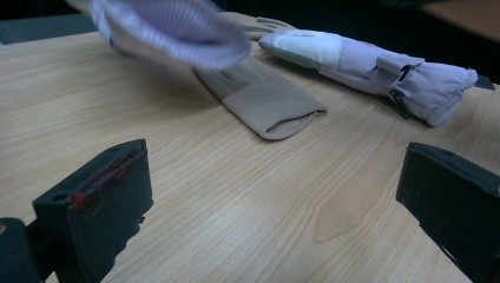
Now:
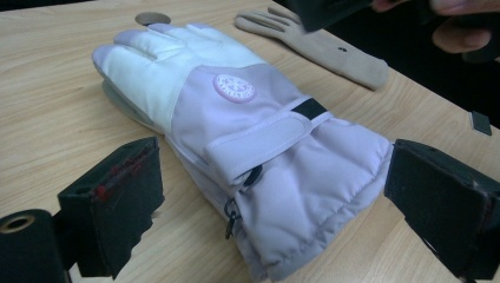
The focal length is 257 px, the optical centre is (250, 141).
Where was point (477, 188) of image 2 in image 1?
on the gripper
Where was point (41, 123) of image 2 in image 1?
[48, 105]
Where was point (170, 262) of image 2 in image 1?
[165, 196]
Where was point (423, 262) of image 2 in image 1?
hidden
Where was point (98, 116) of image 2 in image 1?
[100, 98]
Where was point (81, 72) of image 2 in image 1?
[87, 72]
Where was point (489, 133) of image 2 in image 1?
[491, 87]
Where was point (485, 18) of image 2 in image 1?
out of view
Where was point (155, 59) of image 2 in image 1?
moved
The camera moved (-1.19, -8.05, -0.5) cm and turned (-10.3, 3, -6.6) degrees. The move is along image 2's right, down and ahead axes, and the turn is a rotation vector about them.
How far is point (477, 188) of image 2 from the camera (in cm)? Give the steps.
In image 1: it moves with the camera, so can't triangulate
Depth ≈ 6.2 cm
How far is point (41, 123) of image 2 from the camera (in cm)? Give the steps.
In image 1: (48, 105)
Lens distortion: small
Corrected for the turn = (48, 105) rotated by (10.3, -3, 6.6) degrees = (23, 27)
Shift in y = 27 - 123 = -96 px
Pixels from centre = 27 - 141 = -114 px
Depth = (focal length · move down - pixels from centre · move ahead) / shift = (257 · (-8.05) - (-114) · (-0.5)) / (-96) = (-2068.85 - 57) / (-96) = -2125.85 / (-96) = 22.1 cm
